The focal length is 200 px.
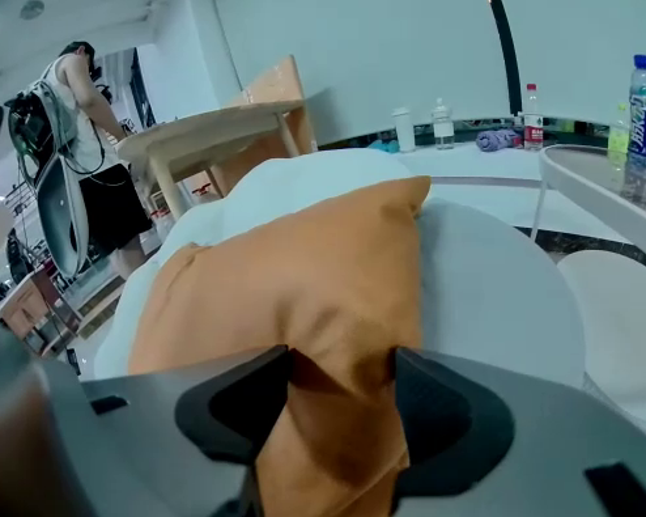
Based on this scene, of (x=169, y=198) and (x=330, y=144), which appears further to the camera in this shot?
(x=330, y=144)

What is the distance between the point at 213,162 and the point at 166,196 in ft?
3.97

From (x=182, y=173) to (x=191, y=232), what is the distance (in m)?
1.33

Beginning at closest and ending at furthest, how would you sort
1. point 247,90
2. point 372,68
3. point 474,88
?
point 474,88
point 372,68
point 247,90

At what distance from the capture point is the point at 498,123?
1.702ft

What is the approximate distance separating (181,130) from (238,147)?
63.8 cm

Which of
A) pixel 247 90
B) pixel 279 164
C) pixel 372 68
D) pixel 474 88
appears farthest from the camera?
pixel 247 90

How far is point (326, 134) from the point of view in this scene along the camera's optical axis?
3.489 ft

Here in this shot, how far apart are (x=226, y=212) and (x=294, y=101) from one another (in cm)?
66.4

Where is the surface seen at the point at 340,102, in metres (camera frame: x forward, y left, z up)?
(0.889, -0.081, 0.845)

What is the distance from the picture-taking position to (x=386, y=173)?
256mm

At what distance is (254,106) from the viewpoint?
0.60 m

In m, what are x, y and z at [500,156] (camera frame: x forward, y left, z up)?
(0.454, -0.582, 0.339)

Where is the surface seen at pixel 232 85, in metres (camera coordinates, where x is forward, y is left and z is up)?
(1.180, 0.750, 1.344)

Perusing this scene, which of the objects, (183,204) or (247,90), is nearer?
(183,204)

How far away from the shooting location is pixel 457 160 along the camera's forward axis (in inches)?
22.23

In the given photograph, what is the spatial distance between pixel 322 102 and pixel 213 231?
1001 mm

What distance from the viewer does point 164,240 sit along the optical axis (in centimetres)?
123.8

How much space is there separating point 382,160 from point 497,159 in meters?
0.56

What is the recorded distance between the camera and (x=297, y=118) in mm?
842

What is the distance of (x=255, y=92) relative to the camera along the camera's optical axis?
35.19 inches

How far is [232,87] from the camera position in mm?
1185
